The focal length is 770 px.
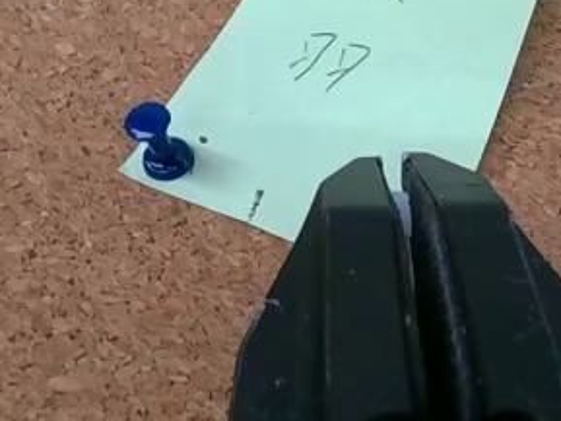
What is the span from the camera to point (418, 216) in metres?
0.09

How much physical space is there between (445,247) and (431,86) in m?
0.05

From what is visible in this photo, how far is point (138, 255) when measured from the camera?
0.11 meters

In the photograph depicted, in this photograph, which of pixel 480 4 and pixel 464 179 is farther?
pixel 480 4

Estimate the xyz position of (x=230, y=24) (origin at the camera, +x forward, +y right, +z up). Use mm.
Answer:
(137, -9, 34)

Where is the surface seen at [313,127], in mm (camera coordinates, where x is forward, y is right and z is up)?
(121, 5, 13)

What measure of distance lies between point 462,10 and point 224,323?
0.216 ft

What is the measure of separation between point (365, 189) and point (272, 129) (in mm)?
39

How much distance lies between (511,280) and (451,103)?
0.05 metres

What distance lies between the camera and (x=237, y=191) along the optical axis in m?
0.12

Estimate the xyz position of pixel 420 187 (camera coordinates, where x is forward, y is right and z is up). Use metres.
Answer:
(0.090, 0.017, 0.003)

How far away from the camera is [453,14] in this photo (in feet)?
0.41

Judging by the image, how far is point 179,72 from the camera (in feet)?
0.43

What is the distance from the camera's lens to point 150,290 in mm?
110

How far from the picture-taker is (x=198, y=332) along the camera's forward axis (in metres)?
0.10

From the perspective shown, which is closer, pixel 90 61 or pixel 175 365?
pixel 175 365

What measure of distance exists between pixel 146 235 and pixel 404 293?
5.5cm

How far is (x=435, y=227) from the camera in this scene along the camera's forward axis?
79 millimetres

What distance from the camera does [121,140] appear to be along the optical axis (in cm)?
12.4

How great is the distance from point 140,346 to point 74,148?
0.04 m

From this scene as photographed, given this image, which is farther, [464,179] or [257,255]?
[257,255]
